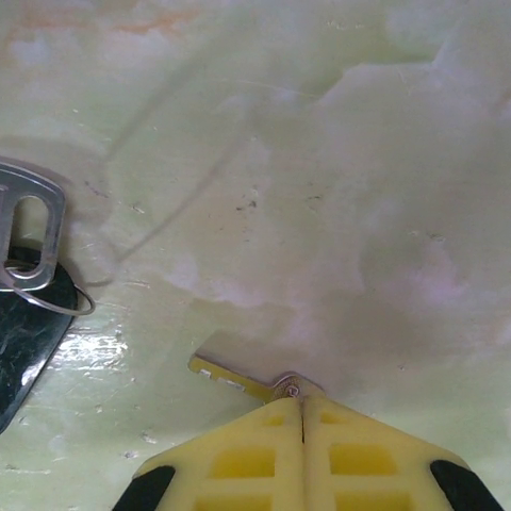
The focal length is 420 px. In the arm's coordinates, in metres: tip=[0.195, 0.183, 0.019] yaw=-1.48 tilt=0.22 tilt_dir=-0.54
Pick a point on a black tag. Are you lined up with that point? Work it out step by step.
Black tag: at (6, 344)
Where the gripper would land: (296, 391)
Offset right in the picture ≈ -0.061 m
Offset up in the picture ≈ 0.021 m
Picture right, in the arm's axes = (cos(yaw), sin(yaw)) = (cos(-1.48), sin(-1.48)) = (0.091, -0.996)
Picture up, in the arm's axes = (-sin(yaw), cos(yaw)) = (0.996, 0.091)
Move = offset right · picture right + offset up · picture up = -0.061 · (0.091, -0.996) + 0.021 · (0.996, 0.091) = (0.015, 0.063) m
Goal = tip + move = (0.195, 0.183) + (0.015, 0.063) = (0.210, 0.246) m
Length of the move = √(0.015² + 0.063²) = 0.065 m
Lined up (within 0.02 m)? 0.065 ≥ 0.02, so no
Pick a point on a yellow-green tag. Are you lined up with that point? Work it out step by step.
Yellow-green tag: at (223, 375)
Where the gripper would land: (296, 391)
Offset right in the picture ≈ -0.017 m
Offset up in the picture ≈ 0.007 m
Picture right, in the arm's axes = (cos(yaw), sin(yaw)) = (cos(-1.48), sin(-1.48)) = (0.091, -0.996)
Picture up, in the arm's axes = (-sin(yaw), cos(yaw)) = (0.996, 0.091)
Move = offset right · picture right + offset up · picture up = -0.017 · (0.091, -0.996) + 0.007 · (0.996, 0.091) = (0.005, 0.018) m
Goal = tip + move = (0.195, 0.183) + (0.005, 0.018) = (0.200, 0.201) m
Length of the move = √(0.005² + 0.018²) = 0.019 m
Lined up (within 0.02 m)? 0.019 < 0.02, so yes
